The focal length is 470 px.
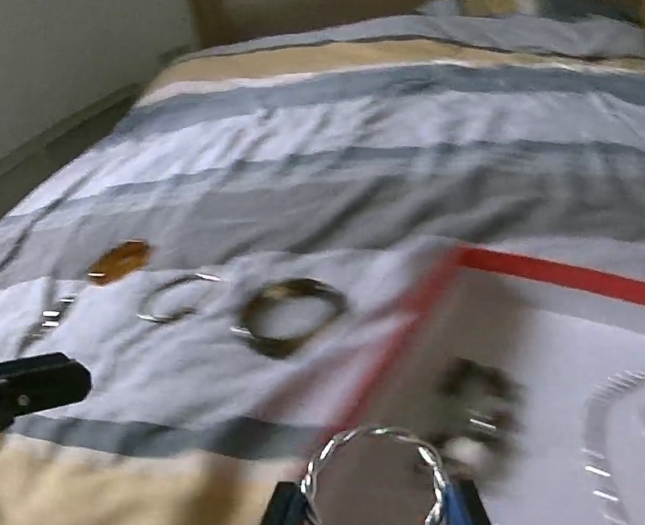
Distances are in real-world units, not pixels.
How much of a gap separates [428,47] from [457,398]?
1256 millimetres

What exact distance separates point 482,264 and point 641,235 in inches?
6.27

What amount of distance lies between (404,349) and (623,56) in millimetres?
1382

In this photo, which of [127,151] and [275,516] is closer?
[275,516]

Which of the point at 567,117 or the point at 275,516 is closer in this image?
the point at 275,516

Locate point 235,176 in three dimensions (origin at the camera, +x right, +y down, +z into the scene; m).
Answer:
(-0.116, -0.118, 0.612)

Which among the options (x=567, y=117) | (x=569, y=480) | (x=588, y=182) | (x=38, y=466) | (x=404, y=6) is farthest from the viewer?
(x=404, y=6)

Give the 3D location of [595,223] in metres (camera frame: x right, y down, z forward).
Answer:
(0.225, -0.044, 0.344)

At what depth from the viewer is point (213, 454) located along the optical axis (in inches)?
9.01

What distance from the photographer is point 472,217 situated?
0.388 metres

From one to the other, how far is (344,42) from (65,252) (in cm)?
110.3

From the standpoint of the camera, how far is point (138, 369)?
317 millimetres

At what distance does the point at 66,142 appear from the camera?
1714 mm

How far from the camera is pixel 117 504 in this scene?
215 millimetres

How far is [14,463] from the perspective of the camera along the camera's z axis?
266 mm

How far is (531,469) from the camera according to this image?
0.189 meters

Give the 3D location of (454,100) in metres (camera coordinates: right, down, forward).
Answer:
(0.223, -0.299, 0.775)

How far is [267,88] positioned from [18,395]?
1172 millimetres

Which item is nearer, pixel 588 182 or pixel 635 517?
pixel 635 517

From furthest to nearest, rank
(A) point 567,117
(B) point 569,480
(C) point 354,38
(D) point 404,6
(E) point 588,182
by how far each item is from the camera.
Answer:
(D) point 404,6 → (C) point 354,38 → (A) point 567,117 → (E) point 588,182 → (B) point 569,480

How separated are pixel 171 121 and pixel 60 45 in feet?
3.384

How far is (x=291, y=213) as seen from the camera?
47.0cm

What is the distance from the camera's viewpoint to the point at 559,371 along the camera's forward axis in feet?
0.760
